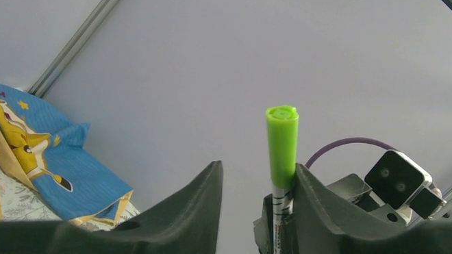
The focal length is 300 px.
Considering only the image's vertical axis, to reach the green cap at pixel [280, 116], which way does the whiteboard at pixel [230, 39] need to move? Down.
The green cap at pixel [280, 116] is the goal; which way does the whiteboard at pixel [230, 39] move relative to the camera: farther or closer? Closer.
